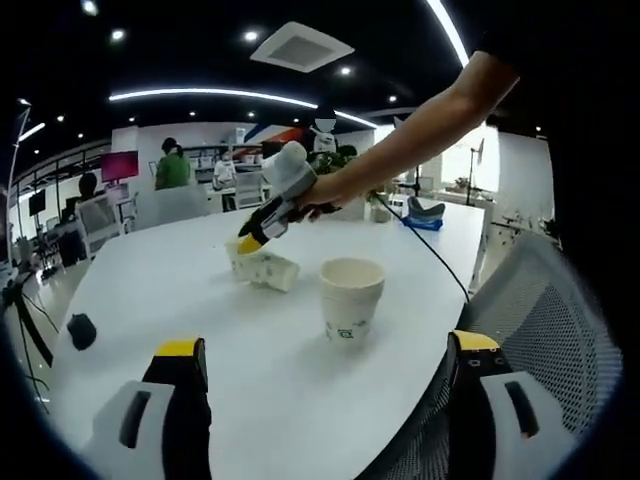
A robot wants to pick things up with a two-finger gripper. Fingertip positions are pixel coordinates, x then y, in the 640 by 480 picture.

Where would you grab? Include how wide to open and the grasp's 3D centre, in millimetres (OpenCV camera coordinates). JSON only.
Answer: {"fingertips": [[311, 290], [389, 295]], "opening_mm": 90, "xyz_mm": [30, 62, 233]}

